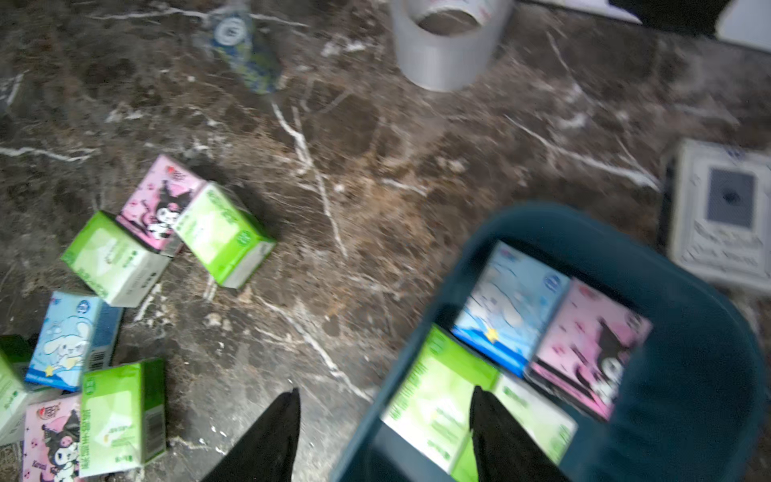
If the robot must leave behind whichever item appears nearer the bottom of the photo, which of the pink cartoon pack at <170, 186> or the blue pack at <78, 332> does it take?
the pink cartoon pack
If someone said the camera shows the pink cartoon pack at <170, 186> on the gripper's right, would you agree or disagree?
disagree
